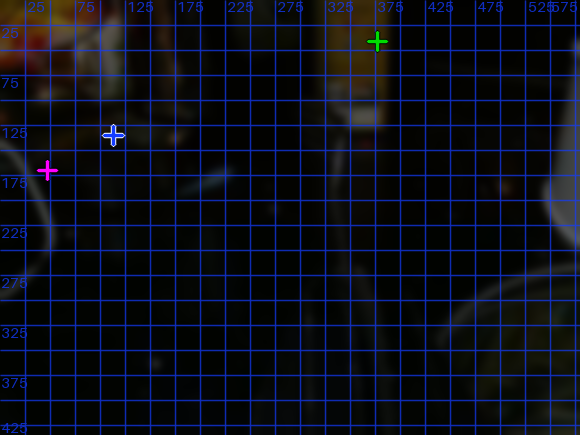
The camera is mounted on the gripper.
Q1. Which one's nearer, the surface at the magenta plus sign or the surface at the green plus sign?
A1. surface at the magenta plus sign

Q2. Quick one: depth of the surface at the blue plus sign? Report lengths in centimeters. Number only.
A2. 44

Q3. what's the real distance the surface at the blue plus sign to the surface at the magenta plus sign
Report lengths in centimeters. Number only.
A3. 7

